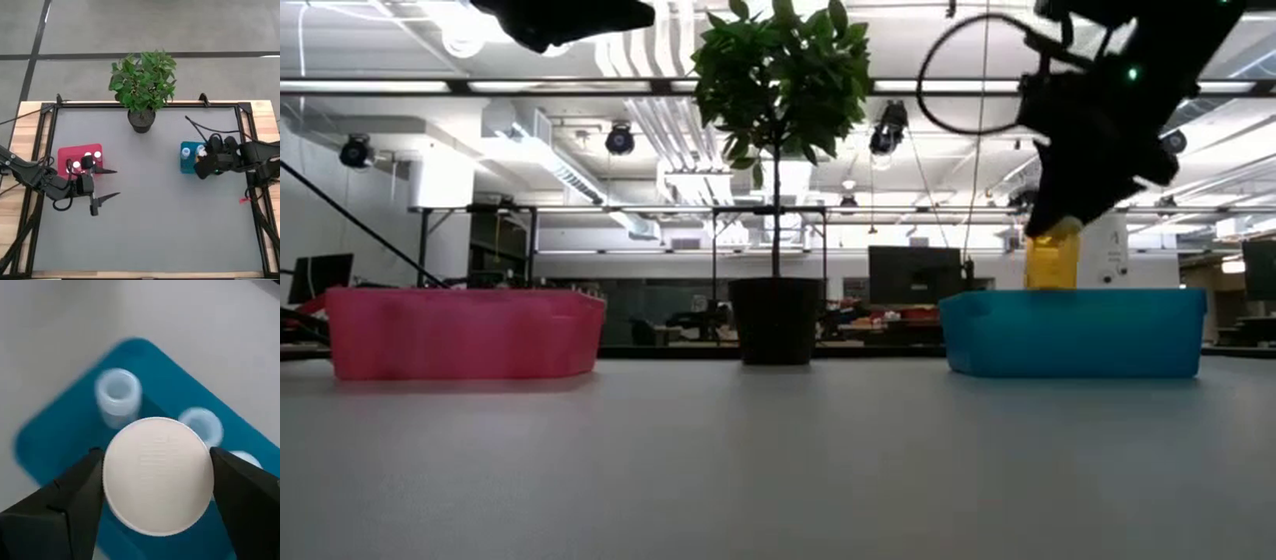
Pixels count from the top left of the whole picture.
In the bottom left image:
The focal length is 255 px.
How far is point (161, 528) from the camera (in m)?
0.10
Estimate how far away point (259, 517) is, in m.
0.07
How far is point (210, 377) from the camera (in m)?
0.26
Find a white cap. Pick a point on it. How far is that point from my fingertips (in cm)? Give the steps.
Where the fingertips would meet: pixel (163, 461), depth ≈ 10.9 cm
White cap: pixel (157, 475), depth ≈ 10.3 cm
Forward = object depth - fingertip depth = 10.3 - 10.9 = -0.6 cm
Right of the fingertips ≈ -0.3 cm
Down from the fingertips ≈ 0.5 cm
Distance = √(forward² + right² + down²) = √((-0.6)² + (-0.3)² + 0.5²) = 0.8 cm
